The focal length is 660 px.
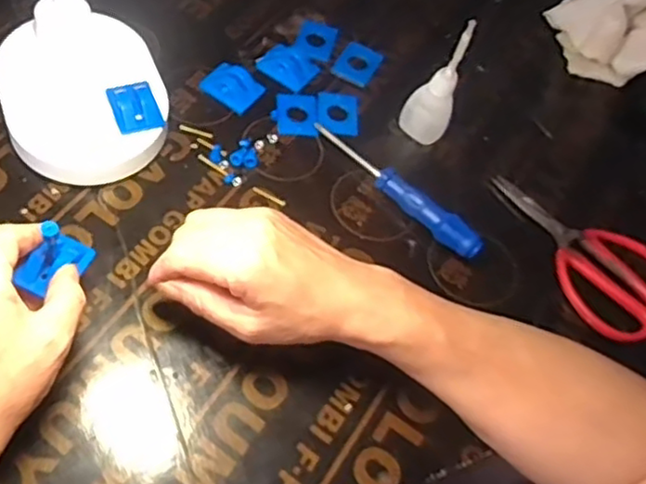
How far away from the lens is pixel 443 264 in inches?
19.54

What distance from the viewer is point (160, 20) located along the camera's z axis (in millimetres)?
555

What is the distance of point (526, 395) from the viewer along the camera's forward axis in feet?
1.29

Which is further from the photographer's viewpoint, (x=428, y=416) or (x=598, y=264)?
(x=598, y=264)

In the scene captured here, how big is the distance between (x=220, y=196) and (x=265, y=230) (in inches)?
4.88

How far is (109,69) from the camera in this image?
0.48 meters

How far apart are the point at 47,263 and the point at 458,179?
316 mm

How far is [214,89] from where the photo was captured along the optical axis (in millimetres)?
524

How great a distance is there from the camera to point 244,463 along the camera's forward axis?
1.275 feet

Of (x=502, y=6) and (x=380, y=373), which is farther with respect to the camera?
(x=502, y=6)

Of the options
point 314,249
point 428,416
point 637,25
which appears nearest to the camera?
point 314,249

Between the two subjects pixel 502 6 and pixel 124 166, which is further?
pixel 502 6

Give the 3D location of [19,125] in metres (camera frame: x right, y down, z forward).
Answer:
(-0.215, -0.083, 0.442)

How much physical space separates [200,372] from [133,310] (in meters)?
0.06

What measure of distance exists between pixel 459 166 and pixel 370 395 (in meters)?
0.21

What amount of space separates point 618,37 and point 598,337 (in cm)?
26.0

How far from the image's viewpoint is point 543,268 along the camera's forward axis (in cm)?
50.9

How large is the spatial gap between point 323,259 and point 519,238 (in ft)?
0.64

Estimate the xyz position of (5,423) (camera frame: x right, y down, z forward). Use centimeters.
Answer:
(-15.9, 9.1, 31.0)

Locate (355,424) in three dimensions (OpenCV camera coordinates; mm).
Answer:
(19, 112, 418)

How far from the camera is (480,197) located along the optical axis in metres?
0.54

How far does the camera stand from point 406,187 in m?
0.50

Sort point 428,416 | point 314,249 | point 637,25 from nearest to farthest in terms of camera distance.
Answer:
1. point 314,249
2. point 428,416
3. point 637,25
